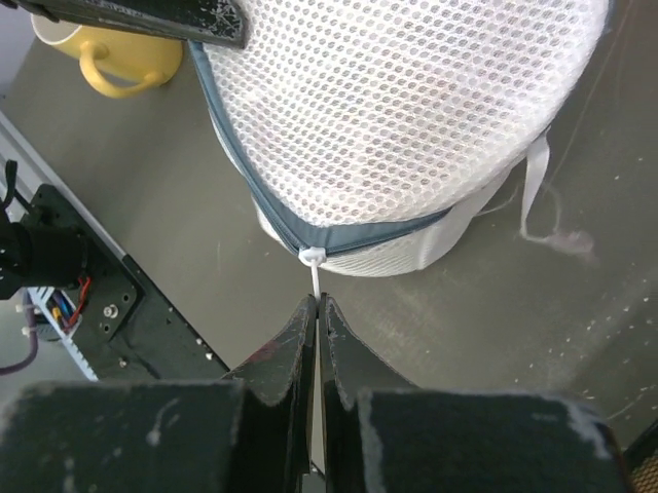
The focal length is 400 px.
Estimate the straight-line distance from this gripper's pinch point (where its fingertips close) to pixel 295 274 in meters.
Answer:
0.190

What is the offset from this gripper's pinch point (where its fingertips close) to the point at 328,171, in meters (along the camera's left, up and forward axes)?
(-0.004, 0.050, 0.001)

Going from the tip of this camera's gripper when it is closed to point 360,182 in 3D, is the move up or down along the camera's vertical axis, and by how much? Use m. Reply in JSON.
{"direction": "up", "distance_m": 0.045}

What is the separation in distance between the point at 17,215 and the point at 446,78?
20.47 inches

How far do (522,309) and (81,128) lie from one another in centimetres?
48.3

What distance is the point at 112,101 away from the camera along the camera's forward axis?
0.434 m

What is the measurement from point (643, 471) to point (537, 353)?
0.270ft

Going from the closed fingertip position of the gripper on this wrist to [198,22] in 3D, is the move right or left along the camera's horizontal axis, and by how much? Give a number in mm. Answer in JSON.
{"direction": "left", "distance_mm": 50}

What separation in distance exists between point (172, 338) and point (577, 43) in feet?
1.222

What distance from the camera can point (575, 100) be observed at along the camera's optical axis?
267 mm

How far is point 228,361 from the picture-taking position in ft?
1.174

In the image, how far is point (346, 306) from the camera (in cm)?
31.9

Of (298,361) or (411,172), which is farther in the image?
(411,172)

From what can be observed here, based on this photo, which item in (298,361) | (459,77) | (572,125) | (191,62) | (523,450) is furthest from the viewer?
(191,62)

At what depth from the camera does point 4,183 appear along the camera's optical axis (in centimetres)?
48.9

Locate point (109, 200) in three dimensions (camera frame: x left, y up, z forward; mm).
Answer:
(234, 53, 427)

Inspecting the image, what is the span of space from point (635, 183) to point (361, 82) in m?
0.211

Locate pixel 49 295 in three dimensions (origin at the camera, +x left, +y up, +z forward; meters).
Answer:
(0.315, -0.051, 0.450)

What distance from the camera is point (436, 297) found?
29.4 centimetres

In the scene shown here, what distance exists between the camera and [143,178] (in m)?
0.410

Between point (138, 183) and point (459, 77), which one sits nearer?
point (459, 77)

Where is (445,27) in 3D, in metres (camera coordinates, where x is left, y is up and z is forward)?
(-0.040, 0.077, 0.138)

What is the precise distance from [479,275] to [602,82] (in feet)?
0.490

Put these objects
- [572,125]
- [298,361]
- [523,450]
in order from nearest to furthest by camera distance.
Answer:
[523,450]
[298,361]
[572,125]

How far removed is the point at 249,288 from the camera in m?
0.354

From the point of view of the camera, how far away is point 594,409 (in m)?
0.252

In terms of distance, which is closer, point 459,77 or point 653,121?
point 459,77
